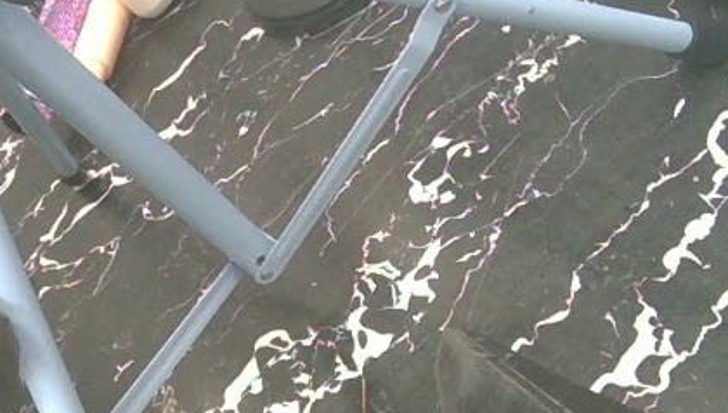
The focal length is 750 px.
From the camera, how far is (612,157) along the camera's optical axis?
363 mm

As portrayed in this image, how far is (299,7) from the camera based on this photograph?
484 millimetres

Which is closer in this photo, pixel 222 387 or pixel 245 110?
pixel 222 387

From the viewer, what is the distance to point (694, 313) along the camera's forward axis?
12.42 inches

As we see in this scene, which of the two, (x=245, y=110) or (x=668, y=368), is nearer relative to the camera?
(x=668, y=368)

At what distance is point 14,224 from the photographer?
51.9cm

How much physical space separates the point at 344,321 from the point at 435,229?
6.4 centimetres

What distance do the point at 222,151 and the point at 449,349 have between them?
34.3 cm

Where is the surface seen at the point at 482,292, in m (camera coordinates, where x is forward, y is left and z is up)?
(0.353, -0.052, -0.039)

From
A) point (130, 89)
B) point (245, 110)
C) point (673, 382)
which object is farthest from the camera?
point (130, 89)

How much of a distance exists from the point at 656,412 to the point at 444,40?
0.750ft

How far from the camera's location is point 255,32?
51.2 centimetres

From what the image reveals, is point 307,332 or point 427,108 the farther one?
point 427,108

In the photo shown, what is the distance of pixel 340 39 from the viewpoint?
474 millimetres

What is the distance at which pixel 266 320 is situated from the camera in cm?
39.1

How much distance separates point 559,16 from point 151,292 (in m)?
0.264

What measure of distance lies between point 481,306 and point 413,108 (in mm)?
125

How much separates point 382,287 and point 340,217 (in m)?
0.050

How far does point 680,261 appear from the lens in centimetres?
32.8

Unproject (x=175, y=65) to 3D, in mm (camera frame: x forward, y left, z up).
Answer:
(531, 135, 101)

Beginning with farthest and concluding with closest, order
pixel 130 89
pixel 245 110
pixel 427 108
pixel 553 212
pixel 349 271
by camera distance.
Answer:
pixel 130 89, pixel 245 110, pixel 427 108, pixel 349 271, pixel 553 212

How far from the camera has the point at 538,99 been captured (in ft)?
1.295

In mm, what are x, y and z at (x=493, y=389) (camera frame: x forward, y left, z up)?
(121, -20, -29)
